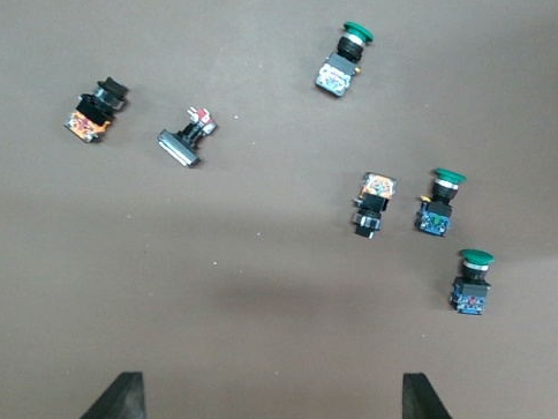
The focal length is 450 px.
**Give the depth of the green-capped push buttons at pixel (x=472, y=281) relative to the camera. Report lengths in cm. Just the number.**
54.3

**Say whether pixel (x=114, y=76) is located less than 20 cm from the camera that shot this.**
No

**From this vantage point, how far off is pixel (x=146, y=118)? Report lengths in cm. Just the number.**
54.1

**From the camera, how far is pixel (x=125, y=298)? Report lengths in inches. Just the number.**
22.5

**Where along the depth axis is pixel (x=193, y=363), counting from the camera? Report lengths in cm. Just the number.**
58.2

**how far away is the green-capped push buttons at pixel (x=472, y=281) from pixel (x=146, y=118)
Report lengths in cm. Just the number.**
44.4

